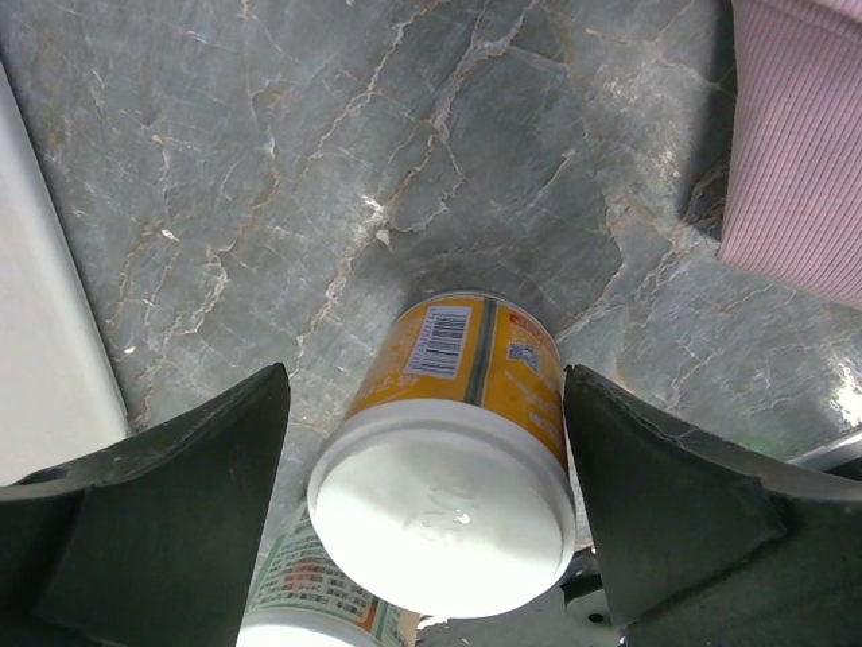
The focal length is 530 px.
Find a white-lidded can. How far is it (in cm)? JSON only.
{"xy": [441, 499], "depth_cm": 11.9}
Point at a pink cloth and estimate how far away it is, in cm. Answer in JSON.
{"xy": [795, 192], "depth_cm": 11.8}
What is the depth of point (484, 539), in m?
0.123
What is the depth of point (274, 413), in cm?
13.8
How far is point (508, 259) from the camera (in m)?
0.169
